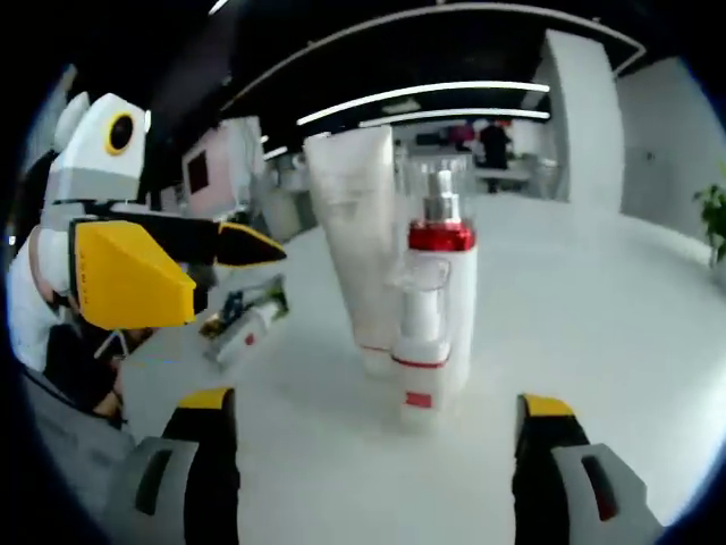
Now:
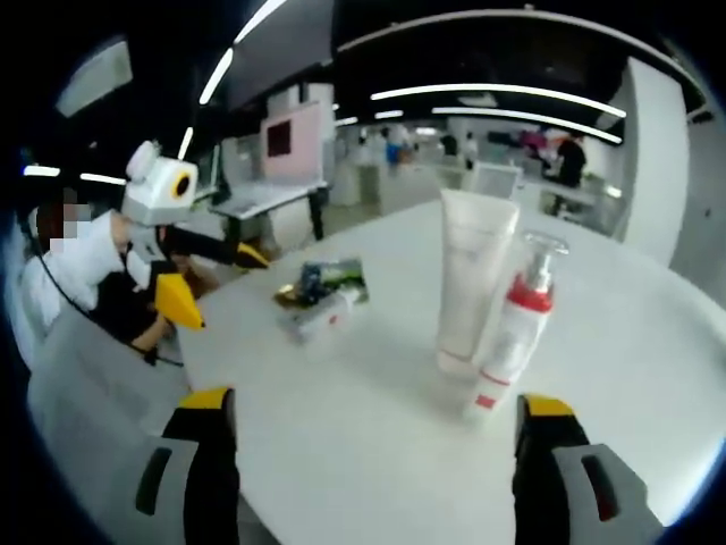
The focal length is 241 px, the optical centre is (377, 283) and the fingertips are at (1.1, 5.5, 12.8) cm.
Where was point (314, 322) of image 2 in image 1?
[230, 345]
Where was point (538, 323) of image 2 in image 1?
[461, 270]
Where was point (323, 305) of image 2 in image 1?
[237, 326]
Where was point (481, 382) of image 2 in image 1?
[406, 373]
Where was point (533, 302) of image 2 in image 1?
[444, 241]
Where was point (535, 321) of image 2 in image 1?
[456, 268]
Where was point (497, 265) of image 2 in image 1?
[384, 210]
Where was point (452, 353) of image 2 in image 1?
[371, 346]
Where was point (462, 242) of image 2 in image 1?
[335, 194]
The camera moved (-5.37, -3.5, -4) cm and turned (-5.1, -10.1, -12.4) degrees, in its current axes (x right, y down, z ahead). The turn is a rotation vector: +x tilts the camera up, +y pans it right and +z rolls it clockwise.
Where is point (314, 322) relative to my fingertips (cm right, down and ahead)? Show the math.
In image 1: (230, 345)
Lens distortion: too large to triangulate
Depth by eye ~ 29.8 cm
Right of the camera ~ -8.1 cm
Down from the camera ~ 4.9 cm
Offset = (right, down, depth) - fingertips = (-8.1, 4.9, 29.8) - (1.1, 5.5, 12.8) = (-9.2, -0.6, 17.0) cm
Is that point where the fingertips would close? no
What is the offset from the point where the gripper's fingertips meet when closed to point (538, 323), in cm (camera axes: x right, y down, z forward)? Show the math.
In image 1: (461, 270)
Lens distortion: too large to triangulate
Depth by eye ~ 14.8 cm
Right of the camera ~ 11.8 cm
Down from the camera ~ 2.9 cm
Offset = (right, down, depth) - fingertips = (11.8, 2.9, 14.8) - (1.1, 5.5, 12.8) = (10.7, -2.6, 2.0) cm
Is that point where the fingertips would close? no
